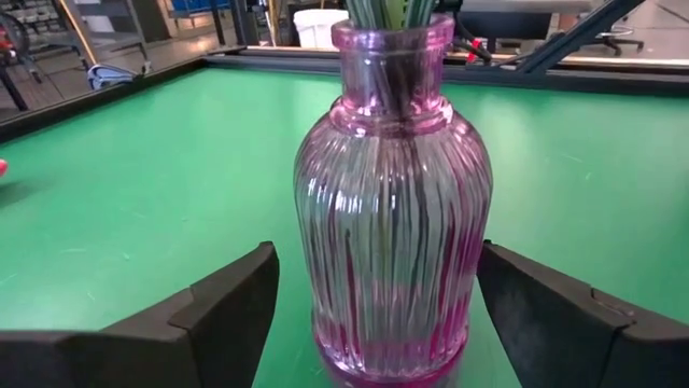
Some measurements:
The sideways and vertical offset from the gripper's axis to the pink vase is 0.0 cm right and 3.2 cm up.
